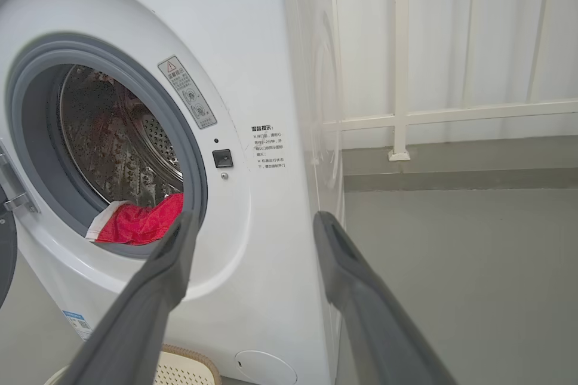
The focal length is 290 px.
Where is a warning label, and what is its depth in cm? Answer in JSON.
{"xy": [171, 67], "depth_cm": 31.3}
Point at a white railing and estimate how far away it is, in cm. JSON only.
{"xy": [537, 107], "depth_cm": 87.6}
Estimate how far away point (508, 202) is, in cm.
88.1
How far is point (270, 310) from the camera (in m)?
0.399
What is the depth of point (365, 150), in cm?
115.1
